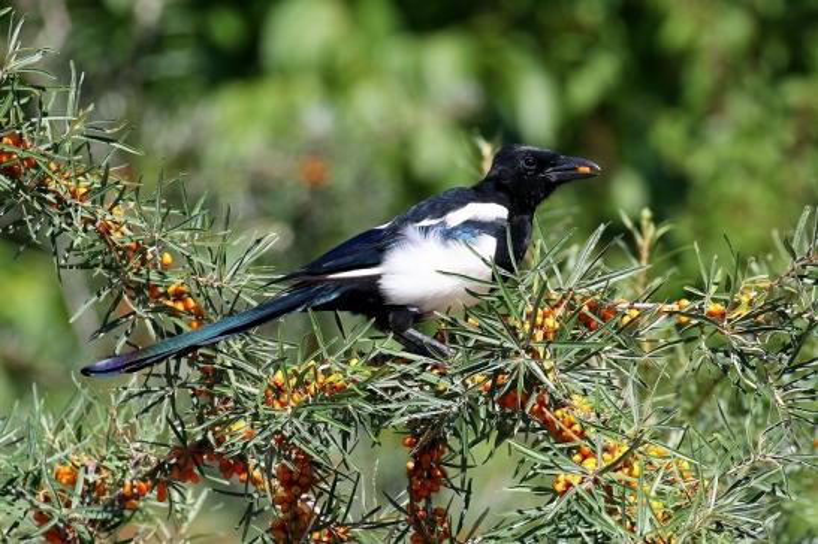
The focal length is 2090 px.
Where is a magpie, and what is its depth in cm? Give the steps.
Pixel: (406, 262)
Opposite edges: (87, 374), (598, 172)
Apparent size = √((598 − 87)² + (374 − 172)²) = 549 px
Actual size ≈ 46.0 cm
Depth = focal length × actual size ÷ apparent size = 2090 × 46.0 ÷ 549 = 175.1 cm
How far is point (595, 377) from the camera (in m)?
1.294
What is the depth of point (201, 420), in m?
1.333
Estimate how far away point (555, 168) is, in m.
1.900
